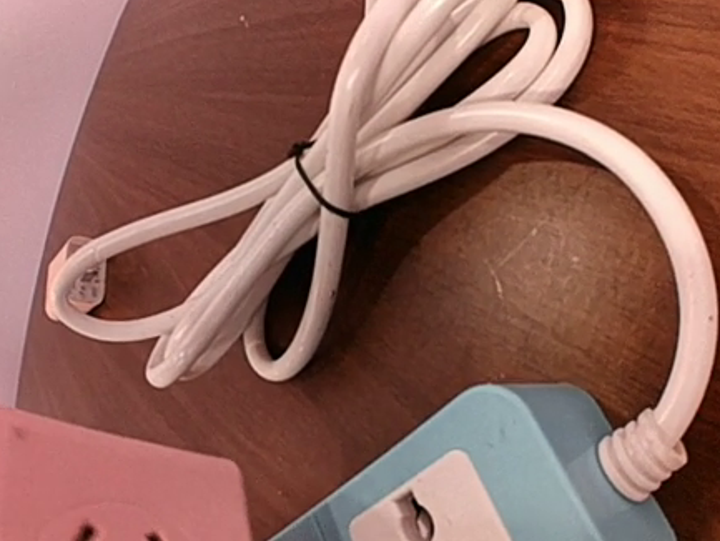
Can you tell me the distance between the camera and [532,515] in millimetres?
79

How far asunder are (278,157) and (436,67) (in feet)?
0.29

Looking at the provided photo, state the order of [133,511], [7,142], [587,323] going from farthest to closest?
[7,142] → [587,323] → [133,511]

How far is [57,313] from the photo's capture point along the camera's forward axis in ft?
0.55

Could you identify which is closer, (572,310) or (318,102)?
(572,310)

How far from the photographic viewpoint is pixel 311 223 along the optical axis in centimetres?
15.1

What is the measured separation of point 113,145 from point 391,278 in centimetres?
29.3

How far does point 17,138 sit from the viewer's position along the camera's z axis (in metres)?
0.46

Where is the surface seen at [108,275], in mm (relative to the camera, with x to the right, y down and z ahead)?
(-151, 1, 317)

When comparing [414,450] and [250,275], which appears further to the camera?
[250,275]

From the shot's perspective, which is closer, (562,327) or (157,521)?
(157,521)

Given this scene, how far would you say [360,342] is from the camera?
6.20 inches

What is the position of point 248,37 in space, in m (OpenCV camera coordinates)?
(-0.053, -0.109, 0.246)

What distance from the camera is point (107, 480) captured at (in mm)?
78

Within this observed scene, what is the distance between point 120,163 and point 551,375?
1.037 ft

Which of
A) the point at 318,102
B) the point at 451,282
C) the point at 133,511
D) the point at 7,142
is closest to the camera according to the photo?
the point at 133,511

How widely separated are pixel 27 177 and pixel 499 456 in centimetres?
52.6

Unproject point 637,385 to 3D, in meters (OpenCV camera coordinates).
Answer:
(0.055, 0.022, 0.100)

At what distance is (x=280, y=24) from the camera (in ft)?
0.75

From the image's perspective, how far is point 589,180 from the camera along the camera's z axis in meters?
0.12

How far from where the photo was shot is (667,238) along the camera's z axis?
8.9 centimetres
